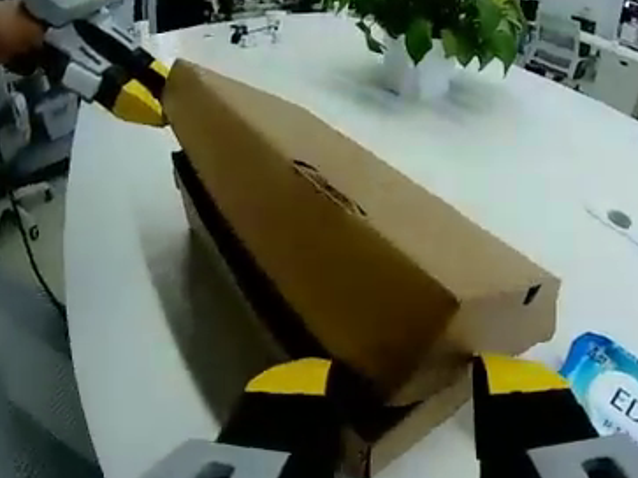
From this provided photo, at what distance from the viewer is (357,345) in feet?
0.348

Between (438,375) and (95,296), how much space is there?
1.058ft

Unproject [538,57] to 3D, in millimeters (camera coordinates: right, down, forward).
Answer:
(1858, -1584, 2518)

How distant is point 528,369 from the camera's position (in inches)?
3.49

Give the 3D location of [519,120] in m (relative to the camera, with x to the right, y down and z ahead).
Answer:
(0.370, -0.221, 0.594)

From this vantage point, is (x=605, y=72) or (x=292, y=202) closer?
(x=292, y=202)

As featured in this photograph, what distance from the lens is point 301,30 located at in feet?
3.929

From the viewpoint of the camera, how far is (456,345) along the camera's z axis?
3.82 inches

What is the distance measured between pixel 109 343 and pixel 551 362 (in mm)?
355

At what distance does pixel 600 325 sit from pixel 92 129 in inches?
31.67

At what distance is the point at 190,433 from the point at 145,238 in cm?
21.5

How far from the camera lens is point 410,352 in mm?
95

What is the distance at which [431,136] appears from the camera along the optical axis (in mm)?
531

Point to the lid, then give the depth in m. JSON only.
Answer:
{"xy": [343, 229], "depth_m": 0.117}

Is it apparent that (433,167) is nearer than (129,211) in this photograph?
No

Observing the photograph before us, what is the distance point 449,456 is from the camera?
199 millimetres

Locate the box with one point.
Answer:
(405,422)

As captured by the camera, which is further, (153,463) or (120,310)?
(120,310)

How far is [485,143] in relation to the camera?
0.517m
